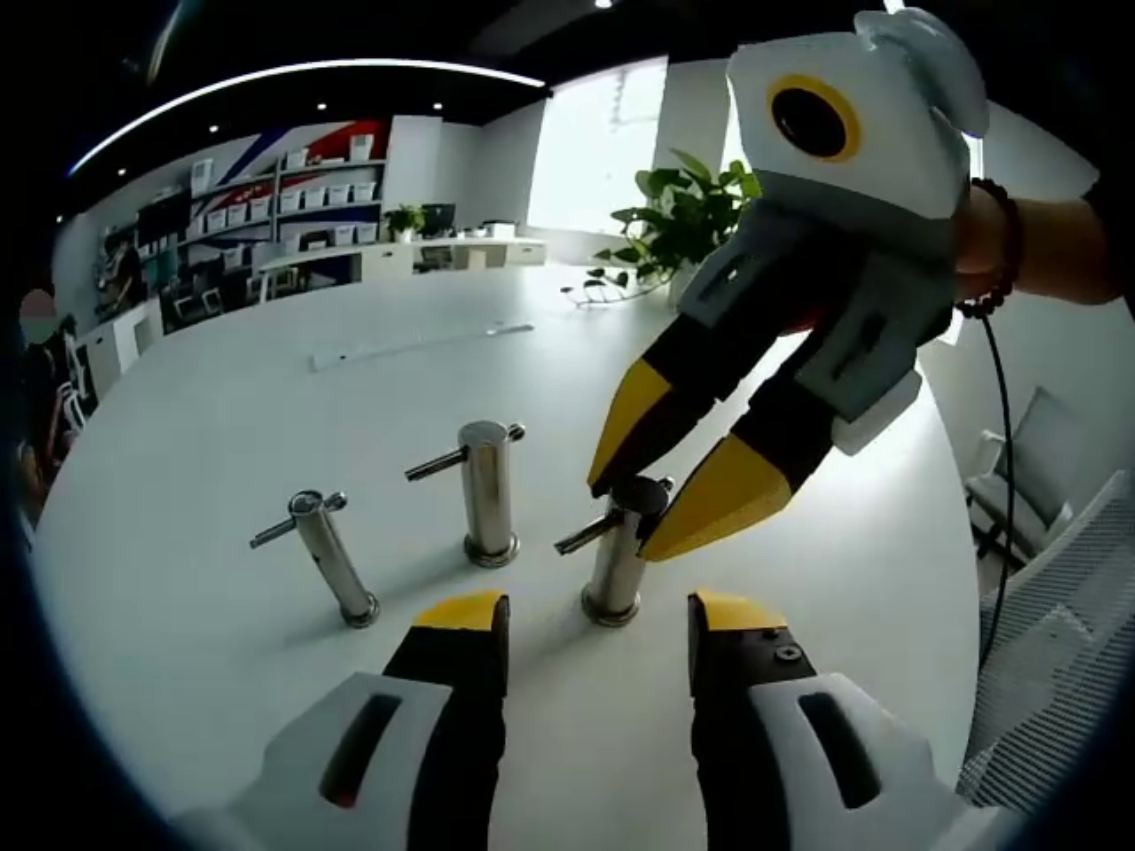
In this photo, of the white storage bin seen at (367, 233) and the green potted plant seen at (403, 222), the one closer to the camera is the green potted plant.
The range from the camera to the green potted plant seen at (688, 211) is 24.7 inches.
